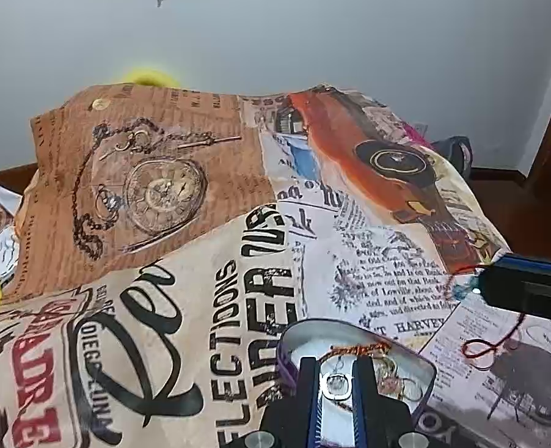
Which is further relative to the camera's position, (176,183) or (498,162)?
(498,162)

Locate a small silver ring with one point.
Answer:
(336, 386)

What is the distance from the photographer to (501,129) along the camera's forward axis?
1791mm

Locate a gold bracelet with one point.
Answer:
[362, 349]

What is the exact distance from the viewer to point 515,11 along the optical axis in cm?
135.8

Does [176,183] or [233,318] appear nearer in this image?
[233,318]

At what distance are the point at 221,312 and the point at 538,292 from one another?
22.4cm

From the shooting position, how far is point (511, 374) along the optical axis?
228 millimetres

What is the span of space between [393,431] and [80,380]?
22.8 centimetres

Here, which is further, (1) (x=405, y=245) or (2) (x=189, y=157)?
(2) (x=189, y=157)

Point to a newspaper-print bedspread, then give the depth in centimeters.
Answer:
(192, 297), 31.7 centimeters

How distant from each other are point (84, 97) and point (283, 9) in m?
0.938

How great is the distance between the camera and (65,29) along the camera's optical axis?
1.070m

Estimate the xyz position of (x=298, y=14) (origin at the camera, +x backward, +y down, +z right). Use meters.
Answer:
(-1.274, -0.798, 0.054)

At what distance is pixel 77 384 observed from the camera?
21.9 cm

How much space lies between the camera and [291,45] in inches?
52.91

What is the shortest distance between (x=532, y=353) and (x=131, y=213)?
1.678 ft

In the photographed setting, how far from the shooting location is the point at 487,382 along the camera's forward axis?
8.81 inches

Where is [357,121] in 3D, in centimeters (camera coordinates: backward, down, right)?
(-75.3, -21.7, 16.5)

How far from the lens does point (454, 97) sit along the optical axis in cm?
161.6

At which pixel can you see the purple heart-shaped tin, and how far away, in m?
(413, 363), 0.214 m
